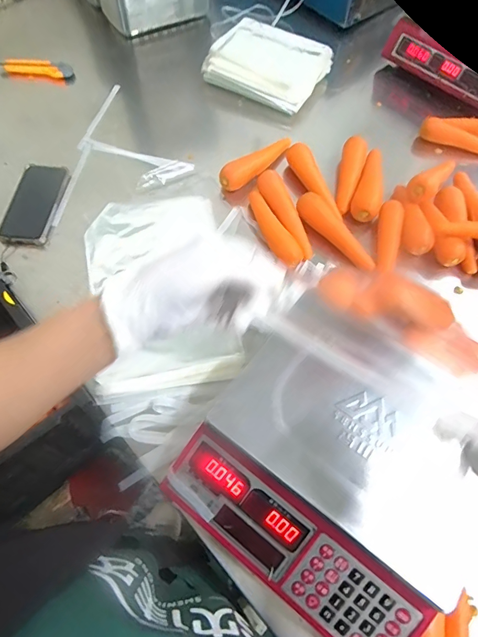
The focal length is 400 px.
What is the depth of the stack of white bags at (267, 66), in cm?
86.0
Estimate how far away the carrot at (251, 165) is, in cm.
74.7
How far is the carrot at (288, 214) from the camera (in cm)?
68.4
